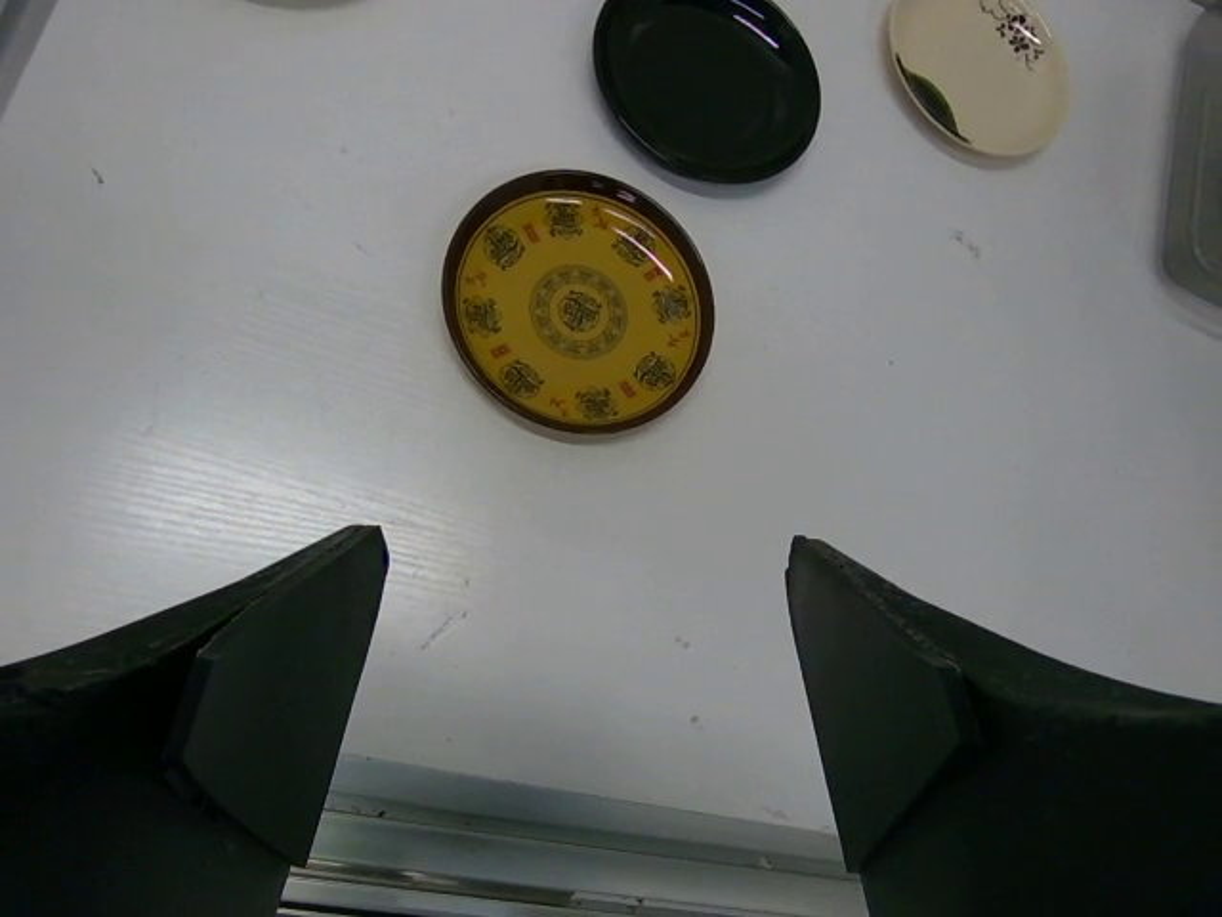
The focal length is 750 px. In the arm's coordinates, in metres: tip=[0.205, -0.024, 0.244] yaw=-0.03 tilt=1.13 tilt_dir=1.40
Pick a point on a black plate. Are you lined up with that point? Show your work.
Black plate: pixel (711, 81)
Going straight down, the gripper lands at: (461, 601)
Offset right in the image ≈ 0.135 m
Offset up in the image ≈ 0.323 m
Image right, in the arm's axes = (cos(yaw), sin(yaw)) = (cos(-0.03), sin(-0.03)) = (1.000, -0.030)
Image up, in the arm's axes = (-sin(yaw), cos(yaw)) = (0.030, 1.000)
Move = offset right * image right + offset up * image up = 0.135 * (1.000, -0.030) + 0.323 * (0.030, 1.000) = (0.145, 0.319) m
Target = tip + move = (0.205, -0.024) + (0.145, 0.319) = (0.350, 0.295) m
Length of the move = sqrt(0.145^2 + 0.319^2) = 0.350 m
Lined up (within 0.02 m)? 0.350 >= 0.02, so no
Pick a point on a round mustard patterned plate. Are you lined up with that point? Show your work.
Round mustard patterned plate: pixel (575, 285)
Going straight down, the gripper lands at: (461, 601)
Offset right in the image ≈ 0.053 m
Offset up in the image ≈ 0.174 m
Image right, in the arm's axes = (cos(yaw), sin(yaw)) = (cos(-0.03), sin(-0.03)) = (1.000, -0.030)
Image up, in the arm's axes = (-sin(yaw), cos(yaw)) = (0.030, 1.000)
Move = offset right * image right + offset up * image up = 0.053 * (1.000, -0.030) + 0.174 * (0.030, 1.000) = (0.058, 0.172) m
Target = tip + move = (0.205, -0.024) + (0.058, 0.172) = (0.263, 0.148) m
Length of the move = sqrt(0.058^2 + 0.172^2) = 0.182 m
Lined up (within 0.02 m)? 0.182 >= 0.02, so no
